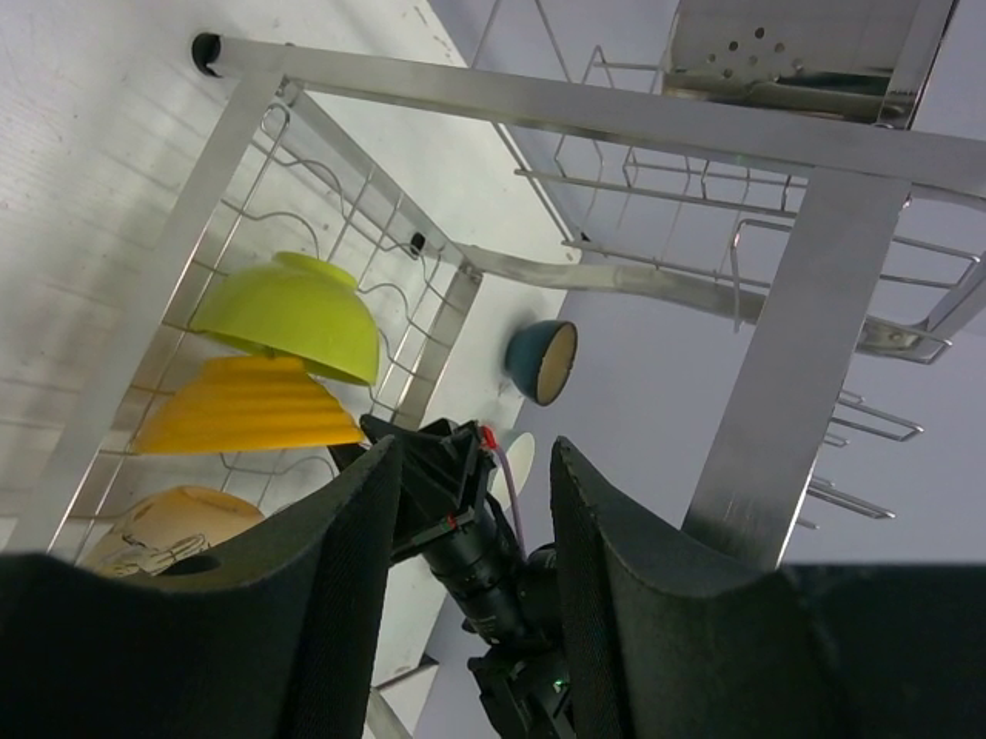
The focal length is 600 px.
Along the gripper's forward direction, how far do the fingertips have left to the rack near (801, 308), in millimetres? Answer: About 65 millimetres
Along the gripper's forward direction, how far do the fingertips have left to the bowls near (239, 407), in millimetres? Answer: About 117 millimetres
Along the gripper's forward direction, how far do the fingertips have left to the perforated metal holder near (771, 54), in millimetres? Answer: About 159 millimetres
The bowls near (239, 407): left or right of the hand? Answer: Left
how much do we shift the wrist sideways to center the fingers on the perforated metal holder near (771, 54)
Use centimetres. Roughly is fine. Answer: 11 centimetres to the right
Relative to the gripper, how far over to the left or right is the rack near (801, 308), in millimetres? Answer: 106 millimetres to the right
